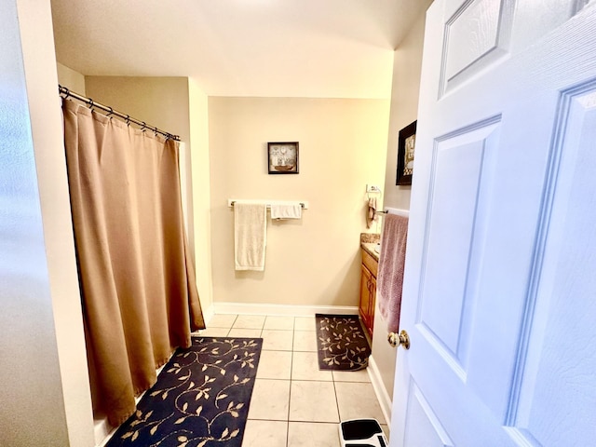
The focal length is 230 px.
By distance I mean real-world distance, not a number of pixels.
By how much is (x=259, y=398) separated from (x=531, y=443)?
165 cm

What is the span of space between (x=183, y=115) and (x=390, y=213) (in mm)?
1979

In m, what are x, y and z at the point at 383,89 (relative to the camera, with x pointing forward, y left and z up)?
(2.26, -0.82, 1.29)

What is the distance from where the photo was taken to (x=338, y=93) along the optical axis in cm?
235

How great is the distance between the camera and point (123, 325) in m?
1.50

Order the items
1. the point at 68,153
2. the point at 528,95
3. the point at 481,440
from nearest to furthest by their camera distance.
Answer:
the point at 528,95
the point at 481,440
the point at 68,153

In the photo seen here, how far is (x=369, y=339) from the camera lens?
2271 mm

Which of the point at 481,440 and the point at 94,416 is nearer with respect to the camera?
the point at 481,440

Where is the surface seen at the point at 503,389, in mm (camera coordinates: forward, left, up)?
(451, -397, -321)

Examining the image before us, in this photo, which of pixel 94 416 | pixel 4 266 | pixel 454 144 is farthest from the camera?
pixel 94 416

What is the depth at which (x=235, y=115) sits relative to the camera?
248cm

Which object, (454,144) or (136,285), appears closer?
(454,144)

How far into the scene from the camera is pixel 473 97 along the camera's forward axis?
557 millimetres

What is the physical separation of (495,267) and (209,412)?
1823 millimetres

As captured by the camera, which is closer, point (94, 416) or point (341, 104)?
point (94, 416)

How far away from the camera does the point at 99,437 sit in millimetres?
1302

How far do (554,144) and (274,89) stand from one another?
237cm

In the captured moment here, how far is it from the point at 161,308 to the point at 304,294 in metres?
1.49

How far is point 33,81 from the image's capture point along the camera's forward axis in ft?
2.81

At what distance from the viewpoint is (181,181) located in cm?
212

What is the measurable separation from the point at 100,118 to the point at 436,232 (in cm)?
169

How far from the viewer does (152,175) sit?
1.72 meters

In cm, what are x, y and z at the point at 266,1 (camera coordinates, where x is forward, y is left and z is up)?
(125, 17, 119)
